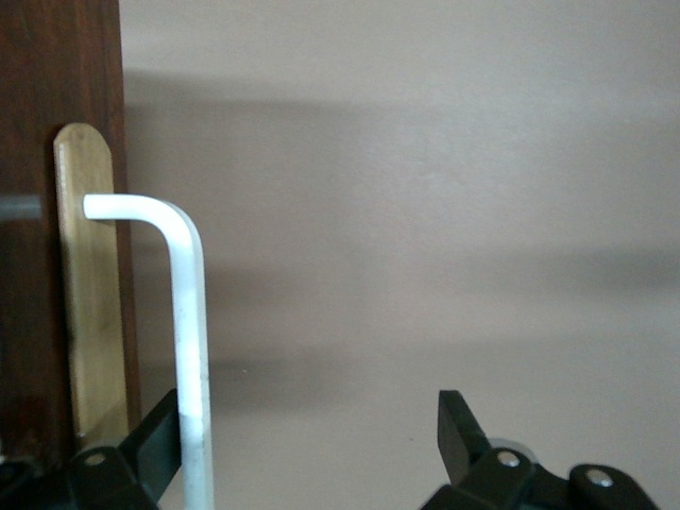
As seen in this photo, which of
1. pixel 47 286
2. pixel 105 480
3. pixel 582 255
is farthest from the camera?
pixel 582 255

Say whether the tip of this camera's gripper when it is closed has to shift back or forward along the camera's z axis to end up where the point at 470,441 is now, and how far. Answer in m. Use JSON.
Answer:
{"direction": "back", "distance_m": 0.047}

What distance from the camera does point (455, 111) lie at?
272 mm

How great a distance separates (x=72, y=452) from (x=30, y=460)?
0.013m

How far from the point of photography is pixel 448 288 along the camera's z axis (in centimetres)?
28.3

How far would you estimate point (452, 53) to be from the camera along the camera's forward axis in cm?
26.9

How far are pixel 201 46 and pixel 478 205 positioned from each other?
20.8cm

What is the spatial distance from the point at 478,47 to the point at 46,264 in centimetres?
27.1

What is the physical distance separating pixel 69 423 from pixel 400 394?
21.0 cm

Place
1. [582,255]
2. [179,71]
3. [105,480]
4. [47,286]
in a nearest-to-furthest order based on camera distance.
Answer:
[105,480]
[47,286]
[179,71]
[582,255]

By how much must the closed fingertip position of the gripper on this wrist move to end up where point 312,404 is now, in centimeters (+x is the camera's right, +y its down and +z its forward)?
(-1.1, 3.8, 12.1)

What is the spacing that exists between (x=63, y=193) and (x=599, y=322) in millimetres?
321

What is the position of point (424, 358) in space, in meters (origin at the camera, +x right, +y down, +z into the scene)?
(0.056, 0.069, 0.286)

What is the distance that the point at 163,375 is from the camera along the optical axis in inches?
10.96

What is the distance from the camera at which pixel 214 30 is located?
0.853ft

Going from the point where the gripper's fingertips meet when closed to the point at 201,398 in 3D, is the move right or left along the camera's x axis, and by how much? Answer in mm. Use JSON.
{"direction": "left", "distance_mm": 34}

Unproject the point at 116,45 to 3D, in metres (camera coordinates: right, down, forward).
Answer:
(-0.082, -0.078, 0.148)

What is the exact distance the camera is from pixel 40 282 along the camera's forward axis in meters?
0.116

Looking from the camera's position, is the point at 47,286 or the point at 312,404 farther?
the point at 312,404

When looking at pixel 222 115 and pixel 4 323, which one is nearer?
pixel 4 323

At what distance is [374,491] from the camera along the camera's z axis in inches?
11.55

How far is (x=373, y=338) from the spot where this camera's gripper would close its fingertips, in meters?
0.123

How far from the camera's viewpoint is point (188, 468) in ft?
0.424

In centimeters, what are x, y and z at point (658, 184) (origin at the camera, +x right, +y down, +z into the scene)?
(21.9, -5.2, 28.3)

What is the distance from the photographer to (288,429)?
28.6 centimetres

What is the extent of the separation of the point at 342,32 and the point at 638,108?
0.206 metres

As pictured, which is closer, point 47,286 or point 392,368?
point 47,286
